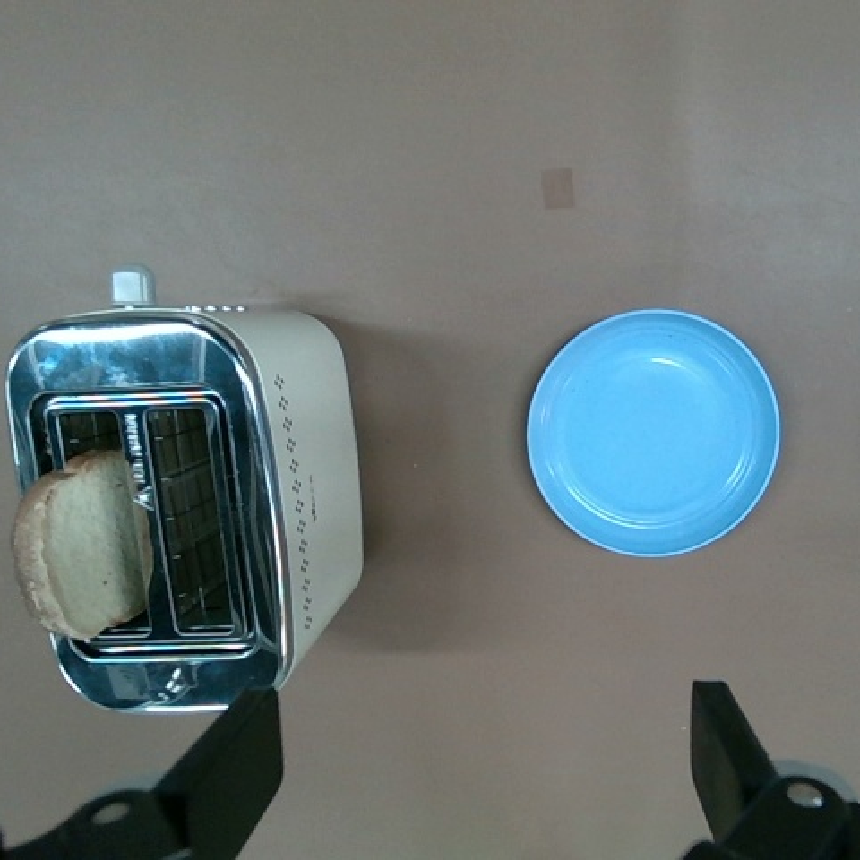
Input: Reading this photo left to right like a line of text, which comes first, the toasted slice at (81, 541) or the toaster at (224, 407)?
Output: the toasted slice
Input: If the screen darkens row by row starting at the bottom, which of the toaster at (224, 407) or the toasted slice at (81, 541) goes dark first?
Output: the toasted slice
Input: A tray lid slides in from the camera's right side. Which is hidden last: the toaster at (224, 407) or the toasted slice at (81, 541)?
Output: the toasted slice
Input: Which side of centre, left or right, is the only one the blue plate at (654, 412) is present in?
Output: right
